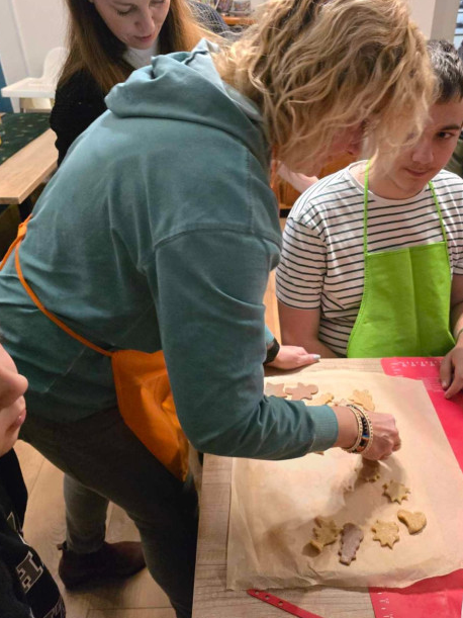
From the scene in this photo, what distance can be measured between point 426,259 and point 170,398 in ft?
2.33

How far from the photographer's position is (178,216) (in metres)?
0.68

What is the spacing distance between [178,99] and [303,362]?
2.06 feet

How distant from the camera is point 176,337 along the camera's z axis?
27.4 inches

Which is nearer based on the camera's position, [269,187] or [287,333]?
[269,187]

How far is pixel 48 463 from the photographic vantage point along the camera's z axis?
202 centimetres

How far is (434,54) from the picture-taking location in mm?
1155

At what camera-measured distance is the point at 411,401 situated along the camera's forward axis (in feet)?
3.51

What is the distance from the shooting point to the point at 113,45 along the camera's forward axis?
1.60 meters

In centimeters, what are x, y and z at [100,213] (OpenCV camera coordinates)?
(-19, -14, 79)

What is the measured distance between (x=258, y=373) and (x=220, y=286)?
0.46ft

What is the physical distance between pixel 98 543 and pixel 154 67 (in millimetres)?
1270

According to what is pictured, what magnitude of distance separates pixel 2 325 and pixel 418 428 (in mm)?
770

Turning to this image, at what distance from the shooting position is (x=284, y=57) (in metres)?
0.71

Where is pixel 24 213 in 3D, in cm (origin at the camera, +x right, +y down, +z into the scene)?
(-109, -50, 291)

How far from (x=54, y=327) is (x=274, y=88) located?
514mm

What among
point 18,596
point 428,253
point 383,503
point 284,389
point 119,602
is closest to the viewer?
point 18,596

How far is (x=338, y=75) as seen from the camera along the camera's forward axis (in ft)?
2.26

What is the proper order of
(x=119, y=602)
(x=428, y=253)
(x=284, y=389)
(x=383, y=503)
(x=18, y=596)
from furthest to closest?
(x=119, y=602) → (x=428, y=253) → (x=284, y=389) → (x=383, y=503) → (x=18, y=596)

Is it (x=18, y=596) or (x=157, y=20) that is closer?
(x=18, y=596)

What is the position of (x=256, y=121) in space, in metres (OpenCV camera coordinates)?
(0.03, -0.25, 0.74)

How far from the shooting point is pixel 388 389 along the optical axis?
3.59 ft

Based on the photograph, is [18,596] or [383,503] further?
[383,503]
